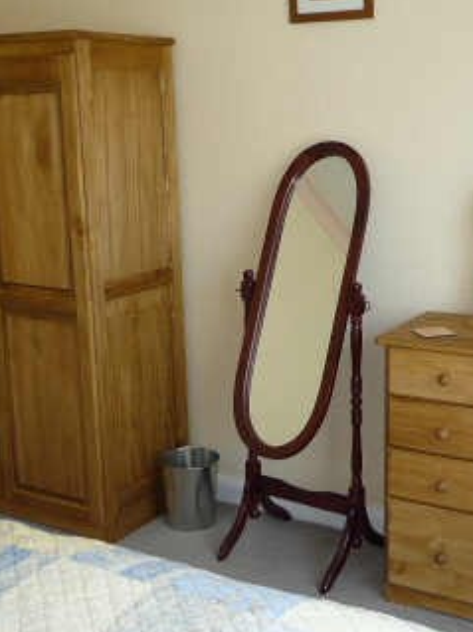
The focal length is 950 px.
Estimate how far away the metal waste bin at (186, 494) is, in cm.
354.7
